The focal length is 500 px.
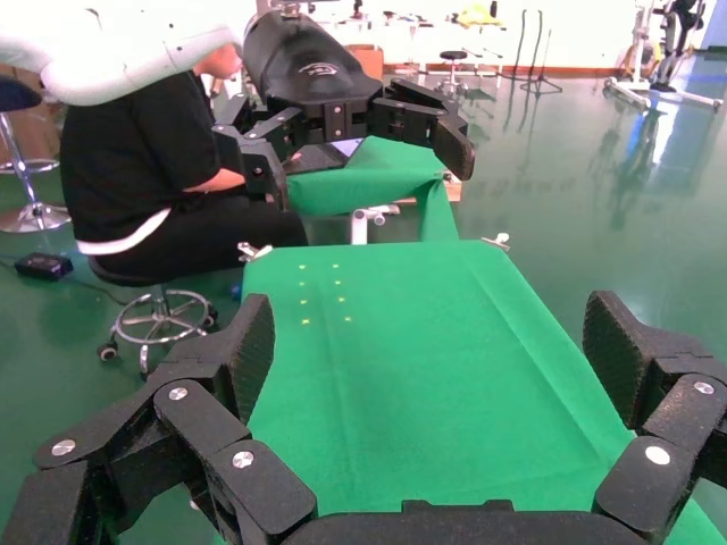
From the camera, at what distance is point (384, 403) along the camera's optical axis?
71.9 centimetres

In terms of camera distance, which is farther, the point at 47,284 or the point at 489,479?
the point at 47,284

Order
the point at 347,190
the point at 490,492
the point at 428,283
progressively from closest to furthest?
the point at 490,492, the point at 428,283, the point at 347,190

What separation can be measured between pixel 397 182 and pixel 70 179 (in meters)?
0.834

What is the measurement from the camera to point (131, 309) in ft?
5.678

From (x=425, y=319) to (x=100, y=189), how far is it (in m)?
0.813

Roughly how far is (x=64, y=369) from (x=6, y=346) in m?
0.257

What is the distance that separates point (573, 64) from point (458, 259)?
470.9 centimetres

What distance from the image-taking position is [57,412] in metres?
1.368

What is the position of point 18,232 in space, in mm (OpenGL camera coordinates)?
(-1501, 176, -2262)

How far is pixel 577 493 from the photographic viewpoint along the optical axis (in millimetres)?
585

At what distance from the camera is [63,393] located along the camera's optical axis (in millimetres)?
1432

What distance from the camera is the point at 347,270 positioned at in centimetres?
103.6

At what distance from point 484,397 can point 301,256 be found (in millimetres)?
529

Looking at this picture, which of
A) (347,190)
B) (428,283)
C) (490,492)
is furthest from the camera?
(347,190)

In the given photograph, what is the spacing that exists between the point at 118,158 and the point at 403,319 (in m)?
0.758

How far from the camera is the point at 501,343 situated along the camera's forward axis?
0.826 m

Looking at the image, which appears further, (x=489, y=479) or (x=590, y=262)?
(x=590, y=262)

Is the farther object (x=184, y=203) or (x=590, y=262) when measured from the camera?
(x=590, y=262)

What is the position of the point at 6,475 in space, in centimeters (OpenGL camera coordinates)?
(-83.7, -47.7, -121.2)

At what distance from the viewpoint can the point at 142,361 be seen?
4.883 feet

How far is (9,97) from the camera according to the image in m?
2.144

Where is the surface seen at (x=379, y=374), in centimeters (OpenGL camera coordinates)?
(2.7, -15.8, -77.1)
